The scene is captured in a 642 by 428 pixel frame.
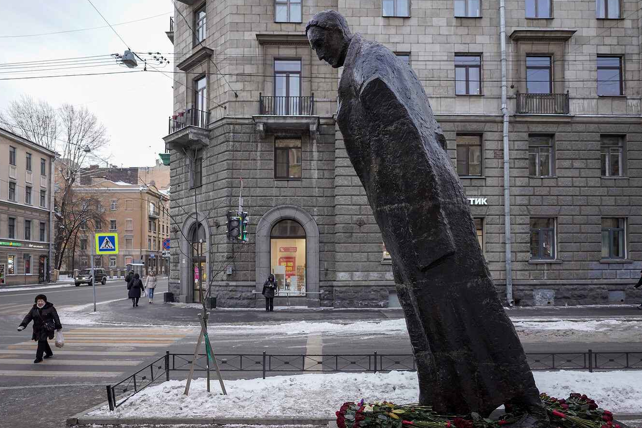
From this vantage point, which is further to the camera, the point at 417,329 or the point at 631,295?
the point at 631,295

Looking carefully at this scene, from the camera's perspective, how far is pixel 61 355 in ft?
39.3

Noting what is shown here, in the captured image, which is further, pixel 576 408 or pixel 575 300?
pixel 575 300

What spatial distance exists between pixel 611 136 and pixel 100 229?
56.7 meters

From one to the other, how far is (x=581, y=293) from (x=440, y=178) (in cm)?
2047

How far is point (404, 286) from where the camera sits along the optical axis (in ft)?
14.6

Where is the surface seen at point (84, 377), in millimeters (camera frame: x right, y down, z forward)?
(-4642, 3204, 9515)

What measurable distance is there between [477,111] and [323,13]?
1860 cm

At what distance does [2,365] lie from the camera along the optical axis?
35.7 ft

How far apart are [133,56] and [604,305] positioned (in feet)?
74.5

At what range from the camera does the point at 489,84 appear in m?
21.8

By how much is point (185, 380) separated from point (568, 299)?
60.8ft

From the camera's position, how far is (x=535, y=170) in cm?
2187

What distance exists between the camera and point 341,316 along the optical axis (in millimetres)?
18580

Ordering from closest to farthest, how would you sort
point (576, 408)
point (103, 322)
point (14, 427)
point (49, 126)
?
1. point (576, 408)
2. point (14, 427)
3. point (103, 322)
4. point (49, 126)

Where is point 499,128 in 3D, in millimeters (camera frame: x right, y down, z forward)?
(7945, -3792, 21692)

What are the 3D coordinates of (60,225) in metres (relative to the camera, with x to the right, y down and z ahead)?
(-31.84, 1.39, 59.43)

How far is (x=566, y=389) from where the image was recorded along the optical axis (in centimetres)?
698

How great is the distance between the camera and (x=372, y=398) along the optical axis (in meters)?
6.85

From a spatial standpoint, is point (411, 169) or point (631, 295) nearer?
point (411, 169)

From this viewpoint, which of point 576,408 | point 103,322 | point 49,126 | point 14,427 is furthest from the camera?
point 49,126

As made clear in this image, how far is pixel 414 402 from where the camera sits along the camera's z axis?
22.1ft

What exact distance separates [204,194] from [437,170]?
2037 centimetres
